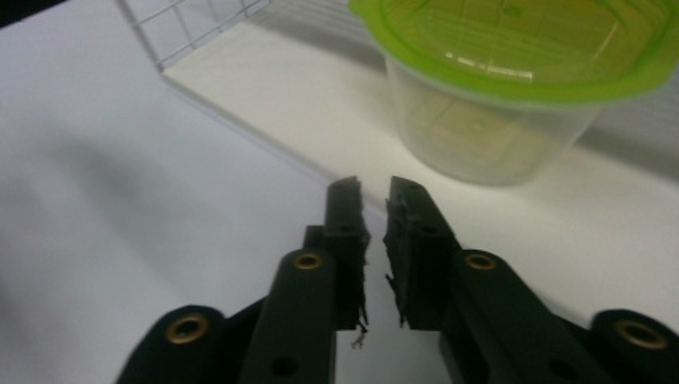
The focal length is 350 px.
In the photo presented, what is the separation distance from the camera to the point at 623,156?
15.7 centimetres

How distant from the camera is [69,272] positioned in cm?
16.3

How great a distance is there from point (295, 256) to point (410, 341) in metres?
0.080

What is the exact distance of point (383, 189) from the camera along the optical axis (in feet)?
0.522

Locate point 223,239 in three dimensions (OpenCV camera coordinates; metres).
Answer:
(-0.055, 0.023, 0.166)

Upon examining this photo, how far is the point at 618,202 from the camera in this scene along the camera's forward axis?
14.4cm

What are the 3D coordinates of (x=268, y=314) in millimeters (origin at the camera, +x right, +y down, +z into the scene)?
(-12, 21, 59)

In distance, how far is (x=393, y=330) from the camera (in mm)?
135

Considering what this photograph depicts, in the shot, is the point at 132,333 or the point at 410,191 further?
the point at 132,333

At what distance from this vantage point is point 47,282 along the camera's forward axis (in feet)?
0.527

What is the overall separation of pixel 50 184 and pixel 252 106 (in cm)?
12.3

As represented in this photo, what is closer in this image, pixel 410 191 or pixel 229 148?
pixel 410 191

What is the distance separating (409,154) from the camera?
16.9 cm

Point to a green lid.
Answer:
[513, 79]

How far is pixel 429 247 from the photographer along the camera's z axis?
0.255 feet

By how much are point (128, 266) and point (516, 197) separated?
178 millimetres

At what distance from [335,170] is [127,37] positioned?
9.62 inches

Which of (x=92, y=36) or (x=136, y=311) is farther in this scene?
(x=92, y=36)
